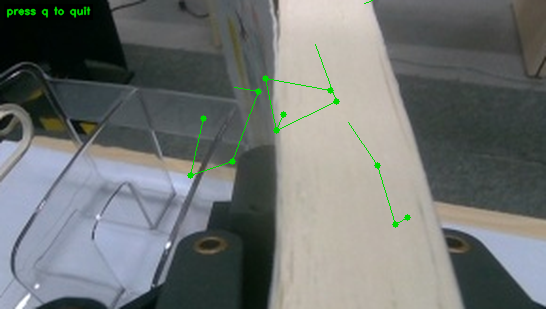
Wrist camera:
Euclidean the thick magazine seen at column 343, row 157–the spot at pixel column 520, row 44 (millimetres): 1886
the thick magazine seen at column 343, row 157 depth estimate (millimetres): 77
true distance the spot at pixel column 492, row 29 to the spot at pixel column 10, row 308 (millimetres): 1920
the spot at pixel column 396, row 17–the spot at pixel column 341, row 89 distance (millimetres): 1908
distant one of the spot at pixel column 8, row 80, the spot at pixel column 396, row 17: spot at pixel column 396, row 17
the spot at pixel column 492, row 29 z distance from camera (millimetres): 1721
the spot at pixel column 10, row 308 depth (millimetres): 306
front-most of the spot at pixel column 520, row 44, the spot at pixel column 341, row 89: spot at pixel column 341, row 89
